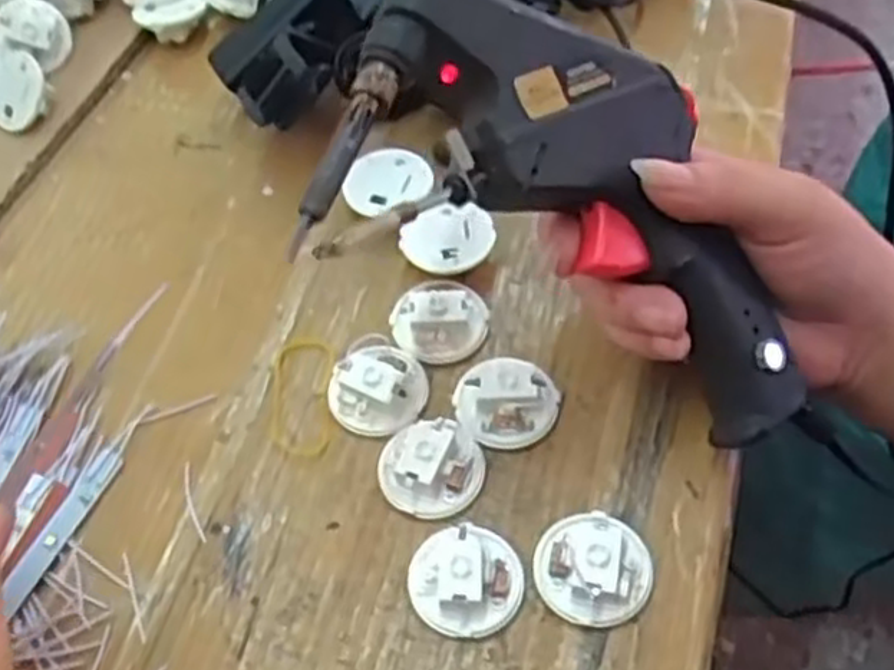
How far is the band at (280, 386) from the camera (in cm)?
37.7
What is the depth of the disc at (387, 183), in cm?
41.4
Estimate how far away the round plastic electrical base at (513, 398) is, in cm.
35.6
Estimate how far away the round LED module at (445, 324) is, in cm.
37.9
